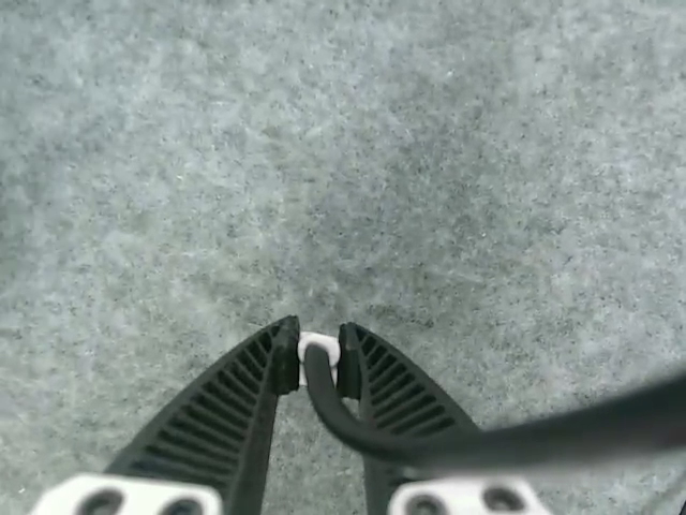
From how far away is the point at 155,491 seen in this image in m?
0.072

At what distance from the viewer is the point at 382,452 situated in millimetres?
85

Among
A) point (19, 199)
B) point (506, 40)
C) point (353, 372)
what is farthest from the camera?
point (506, 40)

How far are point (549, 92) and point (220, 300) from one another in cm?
14.3

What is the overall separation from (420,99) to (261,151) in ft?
0.201

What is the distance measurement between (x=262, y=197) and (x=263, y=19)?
64mm

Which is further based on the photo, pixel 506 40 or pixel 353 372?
pixel 506 40

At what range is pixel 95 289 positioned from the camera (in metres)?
0.160

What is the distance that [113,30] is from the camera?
0.545 ft

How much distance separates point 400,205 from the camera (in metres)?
0.174

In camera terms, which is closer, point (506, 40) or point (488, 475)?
point (488, 475)

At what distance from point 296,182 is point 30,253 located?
0.090m

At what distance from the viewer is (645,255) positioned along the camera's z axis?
0.184 m

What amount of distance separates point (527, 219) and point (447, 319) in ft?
0.157

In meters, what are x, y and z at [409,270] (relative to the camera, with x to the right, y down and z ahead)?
(0.020, 0.005, 0.173)

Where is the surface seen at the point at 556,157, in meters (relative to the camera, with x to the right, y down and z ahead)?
(0.076, -0.038, 0.182)

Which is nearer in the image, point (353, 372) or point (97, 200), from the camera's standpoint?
point (353, 372)

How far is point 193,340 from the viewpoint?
16.3cm

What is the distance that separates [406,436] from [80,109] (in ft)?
0.493

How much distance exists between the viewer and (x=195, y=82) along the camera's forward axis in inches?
6.62

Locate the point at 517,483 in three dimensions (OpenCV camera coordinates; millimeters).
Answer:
(25, 35, 75)

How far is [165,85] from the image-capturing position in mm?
167

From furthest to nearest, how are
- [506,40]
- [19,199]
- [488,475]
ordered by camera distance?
[506,40]
[19,199]
[488,475]
